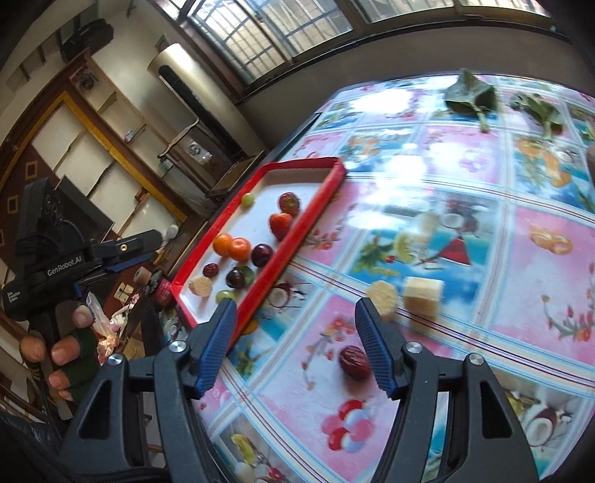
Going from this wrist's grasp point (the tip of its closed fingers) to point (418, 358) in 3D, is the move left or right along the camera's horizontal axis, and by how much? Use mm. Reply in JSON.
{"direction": "right", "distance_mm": 44}

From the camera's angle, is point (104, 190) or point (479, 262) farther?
point (104, 190)

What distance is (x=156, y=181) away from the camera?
1688 millimetres

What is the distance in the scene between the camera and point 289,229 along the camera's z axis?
293 mm

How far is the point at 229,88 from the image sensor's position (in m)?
1.66

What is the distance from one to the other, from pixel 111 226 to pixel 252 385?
1.98 metres

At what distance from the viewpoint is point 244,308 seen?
227mm

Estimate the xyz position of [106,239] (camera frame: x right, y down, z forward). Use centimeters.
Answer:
(-165.5, -5.1, 150.7)

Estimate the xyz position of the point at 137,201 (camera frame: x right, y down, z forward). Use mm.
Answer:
(-1406, -388, 1673)

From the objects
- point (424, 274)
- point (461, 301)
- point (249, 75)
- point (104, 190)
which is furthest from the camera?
point (249, 75)

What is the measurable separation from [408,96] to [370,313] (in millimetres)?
465

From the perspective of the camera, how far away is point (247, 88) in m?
1.69

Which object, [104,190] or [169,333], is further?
[104,190]

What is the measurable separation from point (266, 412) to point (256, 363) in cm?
5.3

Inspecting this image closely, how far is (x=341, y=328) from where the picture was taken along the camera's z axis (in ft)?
0.60

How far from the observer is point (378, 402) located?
127 millimetres

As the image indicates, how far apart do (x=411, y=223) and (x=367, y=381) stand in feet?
0.49

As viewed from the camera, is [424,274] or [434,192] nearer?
[424,274]

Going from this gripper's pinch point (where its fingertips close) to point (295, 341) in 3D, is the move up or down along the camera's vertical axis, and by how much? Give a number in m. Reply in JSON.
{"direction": "down", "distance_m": 0.053}

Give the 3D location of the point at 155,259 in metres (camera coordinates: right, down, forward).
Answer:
(-1.287, 0.132, 1.836)

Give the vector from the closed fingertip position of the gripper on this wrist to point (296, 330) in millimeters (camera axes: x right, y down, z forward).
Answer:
(0, 45, 77)

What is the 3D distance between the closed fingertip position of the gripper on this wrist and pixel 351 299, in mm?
83

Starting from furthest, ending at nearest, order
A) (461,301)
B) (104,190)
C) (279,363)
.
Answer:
1. (104,190)
2. (279,363)
3. (461,301)

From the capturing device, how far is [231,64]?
1.55m

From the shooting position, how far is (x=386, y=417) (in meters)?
0.12

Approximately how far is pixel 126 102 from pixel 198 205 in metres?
1.23

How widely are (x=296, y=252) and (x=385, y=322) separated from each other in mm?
187
